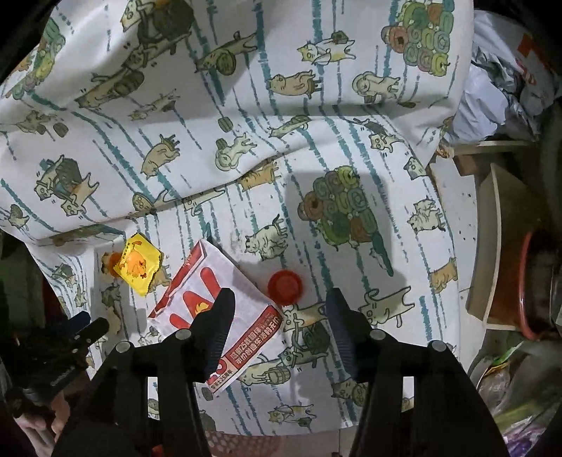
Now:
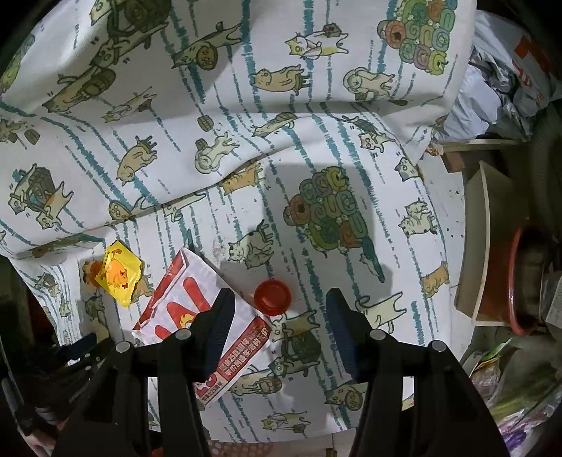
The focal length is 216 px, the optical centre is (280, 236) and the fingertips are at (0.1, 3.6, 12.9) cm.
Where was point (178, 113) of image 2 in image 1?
[200, 114]
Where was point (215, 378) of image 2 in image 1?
[225, 366]
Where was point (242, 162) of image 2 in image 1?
[259, 160]
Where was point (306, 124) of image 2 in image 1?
[319, 126]
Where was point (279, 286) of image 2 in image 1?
[292, 277]
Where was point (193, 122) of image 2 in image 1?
[214, 123]
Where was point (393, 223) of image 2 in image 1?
[402, 219]
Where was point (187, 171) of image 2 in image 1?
[208, 168]
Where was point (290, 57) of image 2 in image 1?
[302, 63]
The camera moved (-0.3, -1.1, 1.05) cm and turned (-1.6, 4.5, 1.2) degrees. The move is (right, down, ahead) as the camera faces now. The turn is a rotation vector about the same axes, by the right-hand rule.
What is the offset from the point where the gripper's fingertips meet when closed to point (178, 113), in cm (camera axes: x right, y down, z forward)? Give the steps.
In image 1: (200, 114)
Lens distortion: too large to triangulate
Depth by eye ≈ 14.8 cm
Right of the camera ≈ -8.7 cm
Down from the camera ≈ -10.5 cm
From the fingertips = (right, down, depth) − fingertips = (-8.7, -10.5, 14.8) − (0.1, 3.6, 12.9) = (-8.8, -14.1, 1.9) cm
Would closing now pinch that exact spot? no
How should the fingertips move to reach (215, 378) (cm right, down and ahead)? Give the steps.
In image 1: (225, 366)
Lens distortion: too large to triangulate
Depth by eye ≈ 15.6 cm
Right of the camera ≈ -5.9 cm
Down from the camera ≈ 12.7 cm
From the fingertips = (right, down, depth) − fingertips = (-5.9, 12.7, 15.6) − (0.1, 3.6, 12.9) = (-6.0, 9.1, 2.7) cm
Would closing now pinch that exact spot? no
